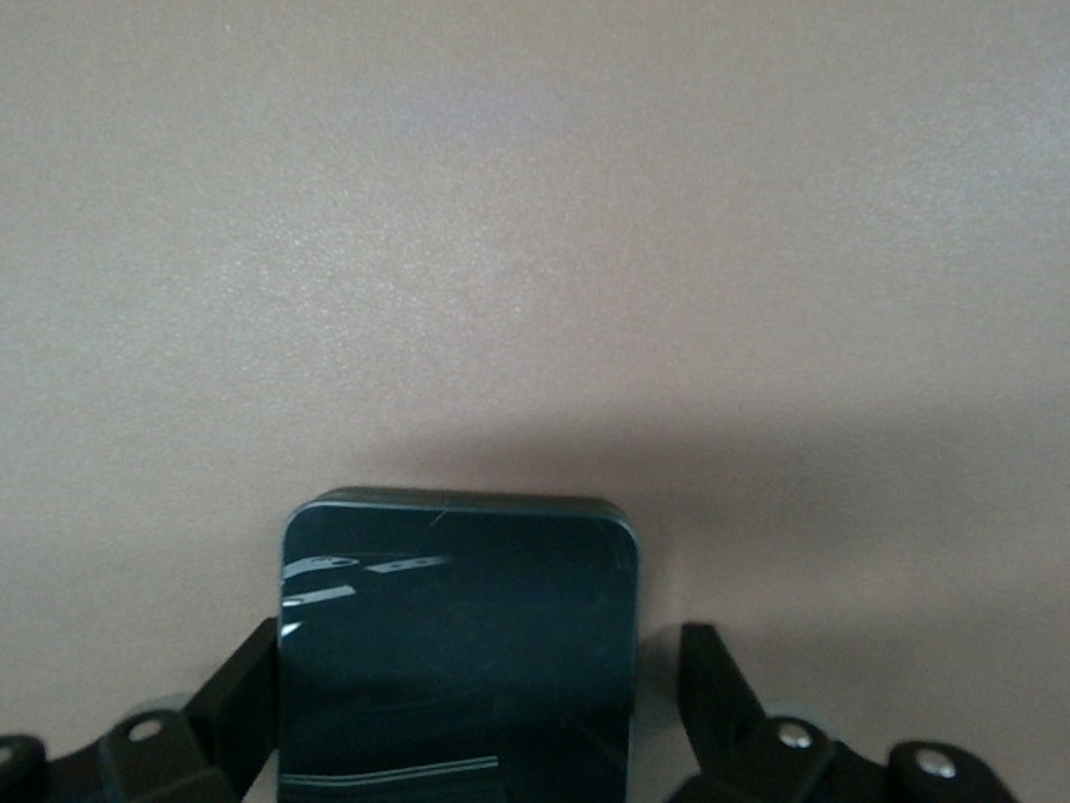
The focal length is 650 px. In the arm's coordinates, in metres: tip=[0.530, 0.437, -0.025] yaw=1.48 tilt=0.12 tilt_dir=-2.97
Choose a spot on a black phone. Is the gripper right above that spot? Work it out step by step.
Black phone: at (460, 654)
Where the gripper would land: (496, 639)
Offset right in the image ≈ -0.005 m
Offset up in the image ≈ 0.009 m (measured parallel to the ground, though from here the point appears below the landing spot)
Image right, in the arm's axes = (cos(yaw), sin(yaw)) = (cos(1.48), sin(1.48)) = (0.091, 0.996)
Image up, in the arm's axes = (-sin(yaw), cos(yaw)) = (-0.996, 0.091)
Move = offset right × image right + offset up × image up = -0.005 × (0.091, 0.996) + 0.009 × (-0.996, 0.091) = (-0.009, -0.004) m
Target = tip + move = (0.530, 0.437) + (-0.009, -0.004) = (0.521, 0.433) m
Distance to move = √((-0.009)² + (-0.004)²) = 0.010 m
Lined up (within 0.02 m)? 0.010 < 0.02, so yes
